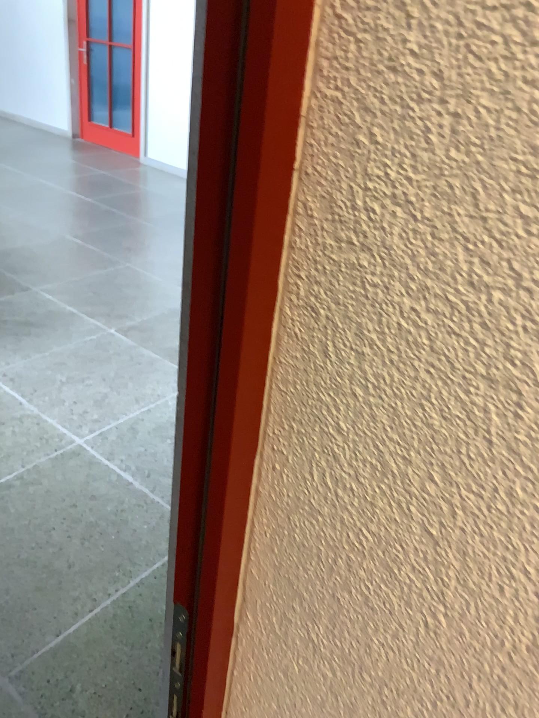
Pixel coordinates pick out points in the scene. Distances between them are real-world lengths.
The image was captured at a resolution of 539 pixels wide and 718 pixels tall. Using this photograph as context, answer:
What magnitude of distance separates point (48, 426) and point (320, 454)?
228 centimetres

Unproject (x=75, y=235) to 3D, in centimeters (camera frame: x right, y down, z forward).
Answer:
(-141, -85, 442)

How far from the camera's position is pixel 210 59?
34 cm

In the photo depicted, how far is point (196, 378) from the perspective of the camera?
41 cm

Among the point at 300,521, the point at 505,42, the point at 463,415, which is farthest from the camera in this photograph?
the point at 300,521

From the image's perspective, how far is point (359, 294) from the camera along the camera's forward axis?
1.06ft

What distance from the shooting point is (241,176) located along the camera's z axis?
309 millimetres

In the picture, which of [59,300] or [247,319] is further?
[59,300]

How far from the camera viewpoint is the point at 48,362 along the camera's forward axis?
289cm

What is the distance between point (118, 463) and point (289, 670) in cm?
193

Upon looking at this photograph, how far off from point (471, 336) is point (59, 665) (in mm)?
1674

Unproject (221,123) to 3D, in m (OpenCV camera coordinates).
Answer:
(-0.03, -0.12, 0.32)

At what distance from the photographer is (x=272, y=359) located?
1.26ft

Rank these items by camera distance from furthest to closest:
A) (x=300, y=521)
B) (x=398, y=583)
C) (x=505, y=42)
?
(x=300, y=521)
(x=398, y=583)
(x=505, y=42)

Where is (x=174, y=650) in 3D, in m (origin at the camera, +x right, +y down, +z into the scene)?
(-0.10, 0.31, 0.62)

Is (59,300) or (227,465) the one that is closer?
(227,465)

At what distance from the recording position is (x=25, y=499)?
6.85 feet

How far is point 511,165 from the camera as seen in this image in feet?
0.82

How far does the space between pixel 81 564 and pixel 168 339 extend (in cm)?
156

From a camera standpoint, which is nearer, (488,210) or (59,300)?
(488,210)

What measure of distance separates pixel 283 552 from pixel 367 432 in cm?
14

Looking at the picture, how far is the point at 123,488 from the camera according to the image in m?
2.19

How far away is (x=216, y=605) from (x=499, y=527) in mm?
258
